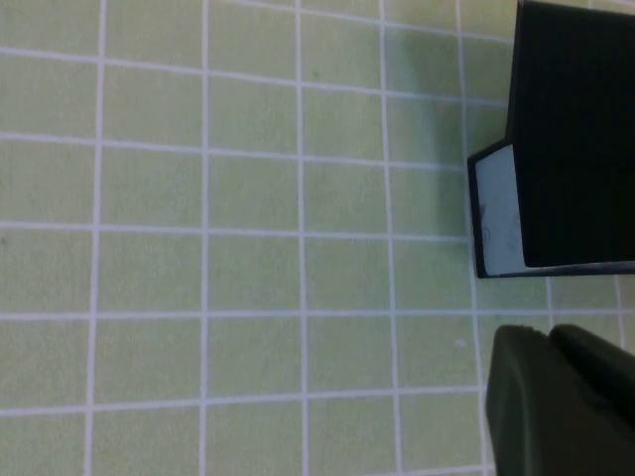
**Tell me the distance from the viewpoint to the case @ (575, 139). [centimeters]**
30.3

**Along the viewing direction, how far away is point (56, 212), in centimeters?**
27.8

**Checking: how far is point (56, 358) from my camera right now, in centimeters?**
26.7

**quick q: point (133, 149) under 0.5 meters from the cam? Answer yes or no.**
yes

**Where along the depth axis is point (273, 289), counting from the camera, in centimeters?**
30.0

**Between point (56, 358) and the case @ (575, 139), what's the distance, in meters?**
0.269

